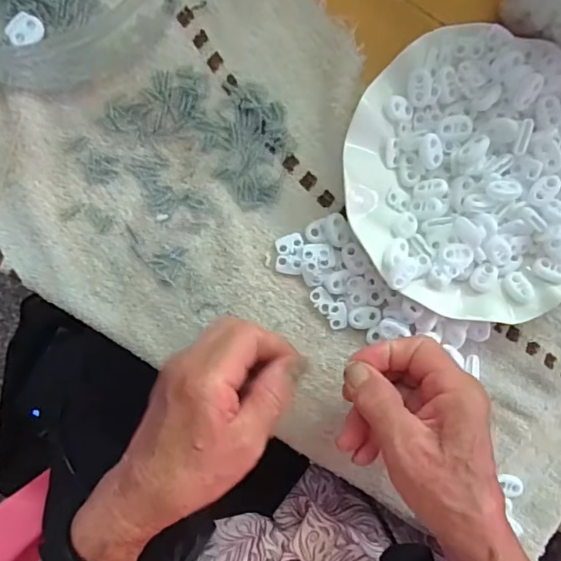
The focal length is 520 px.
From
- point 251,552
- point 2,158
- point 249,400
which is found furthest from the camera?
point 2,158

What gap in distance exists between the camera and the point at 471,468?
0.848ft

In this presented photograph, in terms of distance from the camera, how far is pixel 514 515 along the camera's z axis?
1.150 ft

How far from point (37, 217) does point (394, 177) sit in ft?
0.776

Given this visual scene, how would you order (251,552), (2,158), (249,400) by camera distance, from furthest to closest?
1. (2,158)
2. (251,552)
3. (249,400)

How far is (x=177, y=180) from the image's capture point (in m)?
0.364

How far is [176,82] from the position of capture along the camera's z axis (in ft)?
1.203

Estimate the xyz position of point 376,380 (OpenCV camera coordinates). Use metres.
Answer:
(0.055, 0.058, 0.292)

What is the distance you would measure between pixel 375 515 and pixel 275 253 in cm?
22.6

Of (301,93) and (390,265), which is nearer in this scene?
(390,265)

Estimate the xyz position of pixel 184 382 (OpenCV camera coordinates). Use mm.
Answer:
(-50, 54, 272)

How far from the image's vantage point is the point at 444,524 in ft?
0.843

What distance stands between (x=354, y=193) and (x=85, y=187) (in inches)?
7.02

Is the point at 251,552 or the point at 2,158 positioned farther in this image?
the point at 2,158

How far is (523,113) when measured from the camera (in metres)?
0.346

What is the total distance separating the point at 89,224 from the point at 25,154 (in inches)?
2.28

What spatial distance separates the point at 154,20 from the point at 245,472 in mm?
293

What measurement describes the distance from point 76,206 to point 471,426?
28.3 centimetres

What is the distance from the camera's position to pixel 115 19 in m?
0.362

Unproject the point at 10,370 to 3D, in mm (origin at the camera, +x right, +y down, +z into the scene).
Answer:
(-424, 144, 836)

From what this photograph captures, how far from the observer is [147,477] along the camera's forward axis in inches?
10.49

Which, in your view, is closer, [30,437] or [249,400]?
[249,400]

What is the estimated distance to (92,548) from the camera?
0.877 feet
